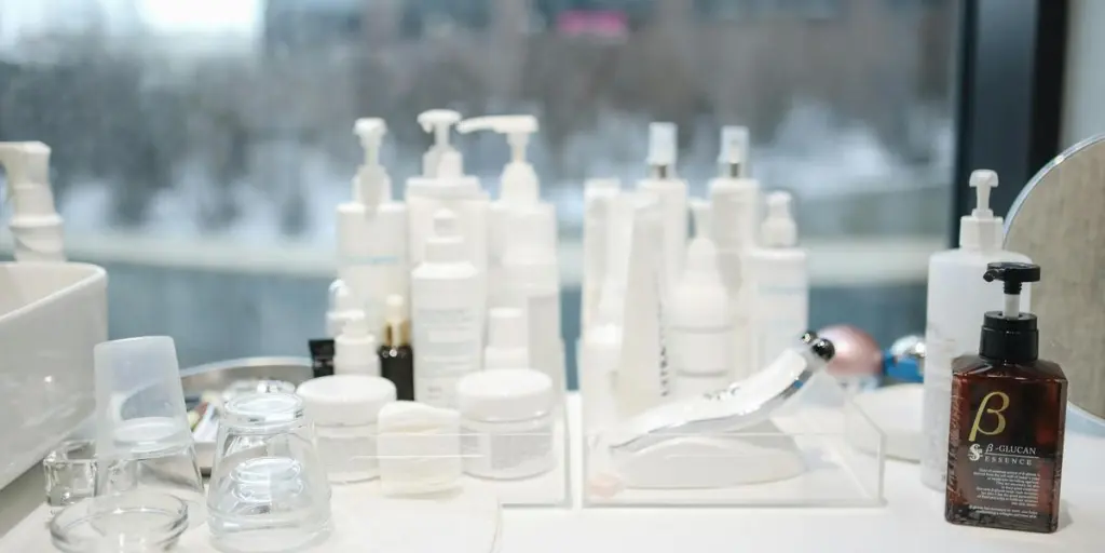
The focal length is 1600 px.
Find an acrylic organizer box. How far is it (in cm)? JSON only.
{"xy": [747, 460], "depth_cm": 114.2}
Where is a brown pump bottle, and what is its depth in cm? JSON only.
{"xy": [1006, 420], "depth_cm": 103.9}
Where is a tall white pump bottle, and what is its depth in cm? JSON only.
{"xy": [958, 318], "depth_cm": 111.7}
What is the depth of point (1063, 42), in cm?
141.2
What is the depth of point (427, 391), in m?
1.210
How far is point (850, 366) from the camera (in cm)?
138.1
